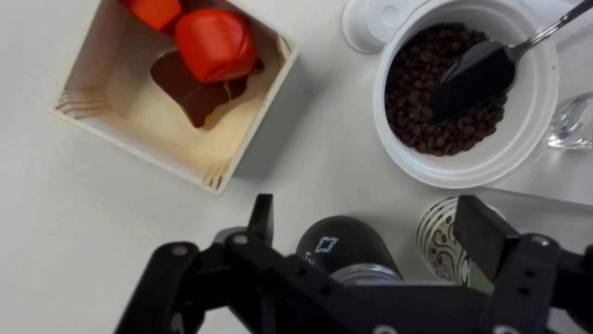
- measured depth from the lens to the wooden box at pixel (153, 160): 10.0 inches
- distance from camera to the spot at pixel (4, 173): 11.9 inches
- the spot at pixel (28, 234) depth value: 12.5 inches
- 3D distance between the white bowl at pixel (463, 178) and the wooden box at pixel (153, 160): 9.9 inches
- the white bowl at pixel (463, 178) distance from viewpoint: 11.4 inches
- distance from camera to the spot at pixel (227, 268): 4.4 inches
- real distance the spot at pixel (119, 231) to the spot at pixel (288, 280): 11.6 inches
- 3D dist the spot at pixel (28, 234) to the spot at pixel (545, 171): 20.0 inches
